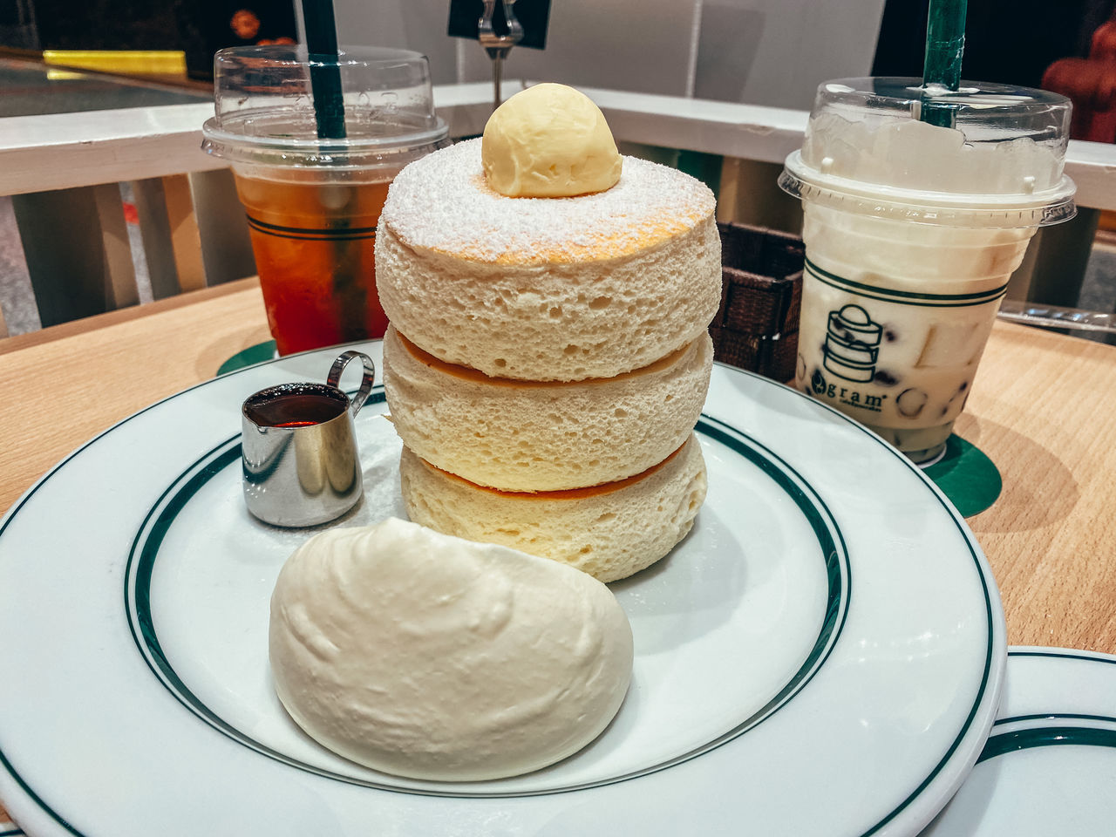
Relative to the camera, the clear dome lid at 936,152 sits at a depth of 33.2 centimetres.
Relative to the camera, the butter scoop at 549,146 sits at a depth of 28.8 centimetres.
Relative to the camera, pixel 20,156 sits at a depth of 43.3 centimetres.
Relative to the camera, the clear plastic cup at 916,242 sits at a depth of 34.1 centimetres.
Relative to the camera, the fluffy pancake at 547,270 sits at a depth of 27.2 centimetres.
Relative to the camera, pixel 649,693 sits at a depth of 28.3 centimetres.
